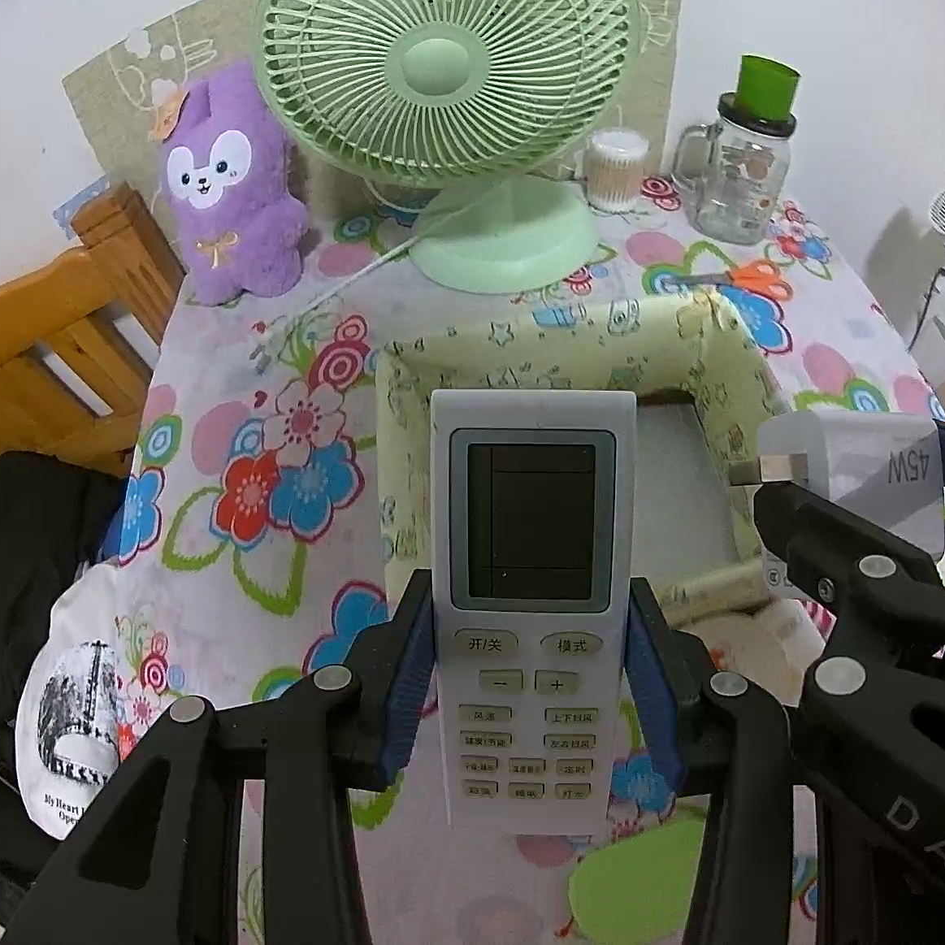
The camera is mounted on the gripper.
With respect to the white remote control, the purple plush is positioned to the left in the frame.
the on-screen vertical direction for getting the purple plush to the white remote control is down
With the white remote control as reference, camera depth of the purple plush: farther.
